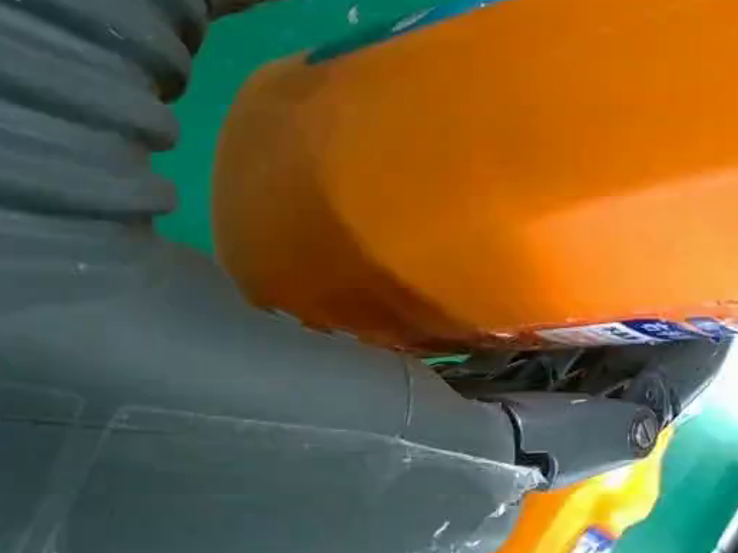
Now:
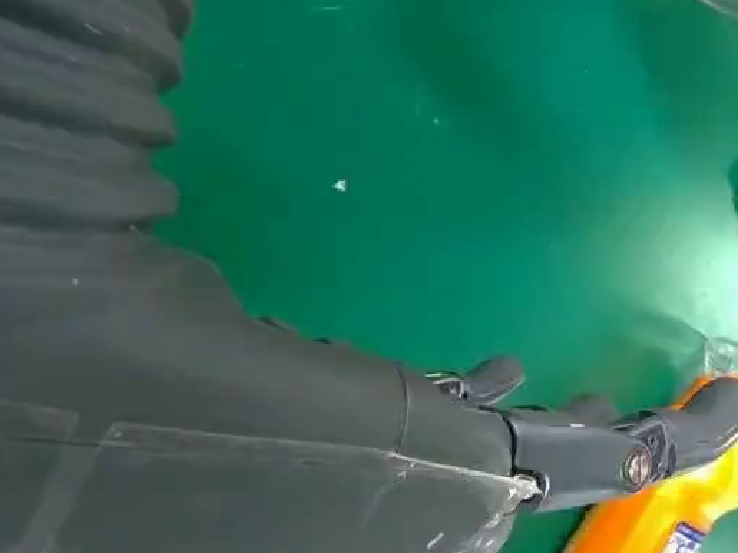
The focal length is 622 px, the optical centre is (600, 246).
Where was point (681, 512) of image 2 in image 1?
[590, 518]
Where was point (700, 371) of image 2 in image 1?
hidden
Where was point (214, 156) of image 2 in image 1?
[170, 157]
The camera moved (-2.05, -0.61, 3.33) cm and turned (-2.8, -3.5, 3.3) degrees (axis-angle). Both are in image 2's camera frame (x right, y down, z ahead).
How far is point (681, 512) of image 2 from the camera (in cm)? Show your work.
Match in image 1: (590, 518)
Lens distortion: small
Without the rotation = (590, 518) rotated by (2.8, 3.5, -3.3) degrees = (642, 482)
Parallax in x = 642 - 681 = -39 px
Pixels from centre = 642 - 600 = 42 px
Depth = (focal length * move right - pixels from centre * move ahead) / parallax = (622 * (-2.05) - 42 * 3.33) / (-39) = (-1275.1 - 139.86) / (-39) = -1414.96 / (-39) = 36.3 cm
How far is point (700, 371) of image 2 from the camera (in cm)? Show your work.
Match in image 1: hidden, so can't triangulate
Depth ~ 44.7 cm
